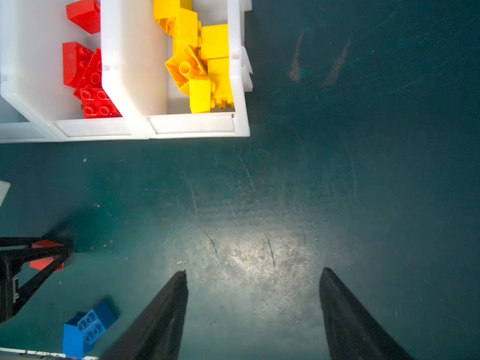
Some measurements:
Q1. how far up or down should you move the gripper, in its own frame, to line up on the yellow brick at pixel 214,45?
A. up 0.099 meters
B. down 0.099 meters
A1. A

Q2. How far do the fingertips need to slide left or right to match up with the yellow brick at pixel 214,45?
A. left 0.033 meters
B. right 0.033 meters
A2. A

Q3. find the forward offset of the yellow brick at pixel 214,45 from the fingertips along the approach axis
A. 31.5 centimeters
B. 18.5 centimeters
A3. B

